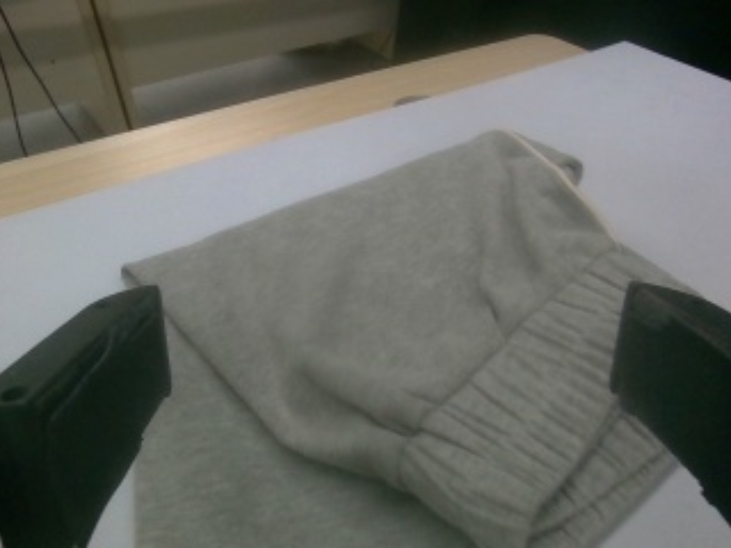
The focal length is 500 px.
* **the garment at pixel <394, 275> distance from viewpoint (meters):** 0.224
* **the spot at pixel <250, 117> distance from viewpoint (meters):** 0.400
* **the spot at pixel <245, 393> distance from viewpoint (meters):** 0.188
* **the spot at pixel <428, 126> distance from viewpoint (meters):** 0.363
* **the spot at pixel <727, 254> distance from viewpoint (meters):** 0.283
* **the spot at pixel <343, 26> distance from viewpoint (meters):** 1.607
